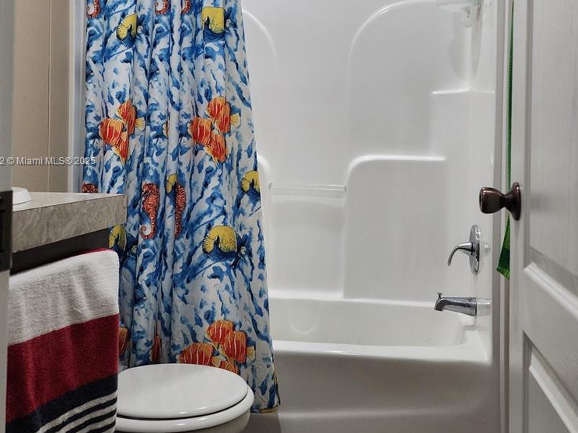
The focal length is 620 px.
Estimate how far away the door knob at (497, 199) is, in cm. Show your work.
Opposite edges: (478, 201), (521, 201)
Real size ≈ 7.6 cm
Size in the image = 521 − 478 = 43 px
Depth = focal length × real size ÷ size in the image = 620 × 7.6 ÷ 43 = 109.6 cm
